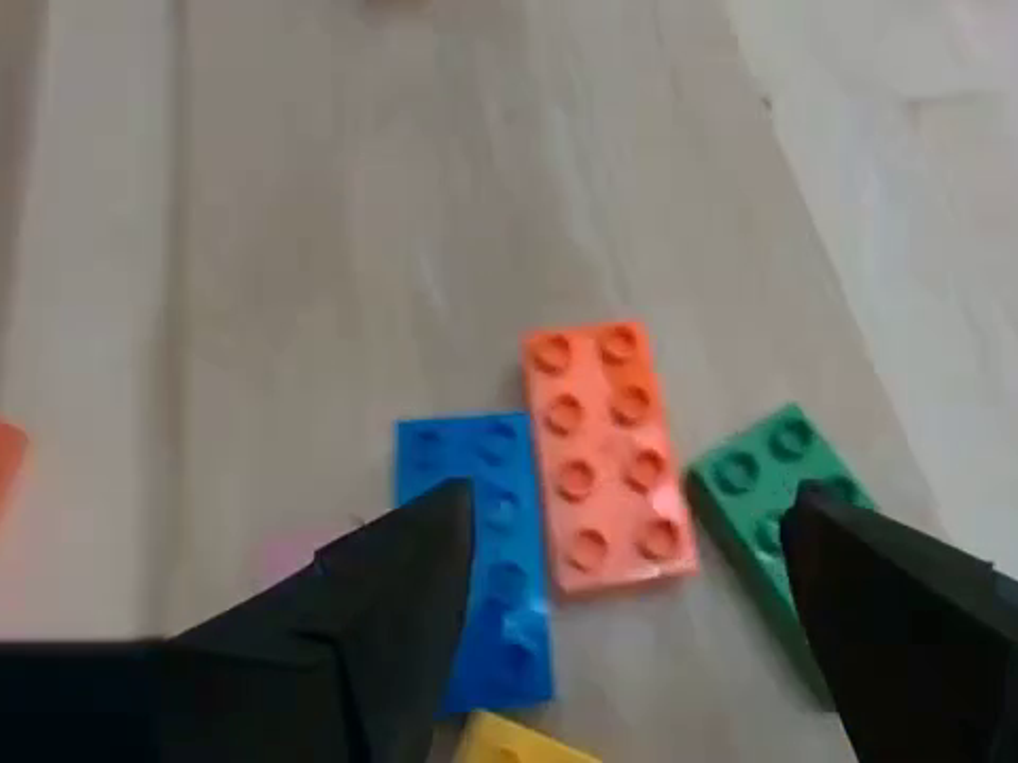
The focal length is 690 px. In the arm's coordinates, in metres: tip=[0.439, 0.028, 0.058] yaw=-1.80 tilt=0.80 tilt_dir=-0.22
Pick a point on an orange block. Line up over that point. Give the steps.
Orange block: at (603, 454)
Going straight down, the gripper lands at: (617, 561)
Gap right in the image ≈ -0.003 m
Gap up in the image ≈ 0.024 m
Image right, in the arm's axes = (cos(yaw), sin(yaw)) = (cos(-1.80), sin(-1.80)) = (-0.227, -0.974)
Image up, in the arm's axes = (-sin(yaw), cos(yaw)) = (0.974, -0.227)
Move = gap right × image right + gap up × image up = -0.003 × (-0.227, -0.974) + 0.024 × (0.974, -0.227) = (0.024, -0.003) m
New position = tip + move = (0.439, 0.028) + (0.024, -0.003) = (0.463, 0.025) m
Distance to move = √(0.024² + (-0.003)²) = 0.024 m
Lined up before moving (within 0.02 m)? 0.024 ≥ 0.02, so no
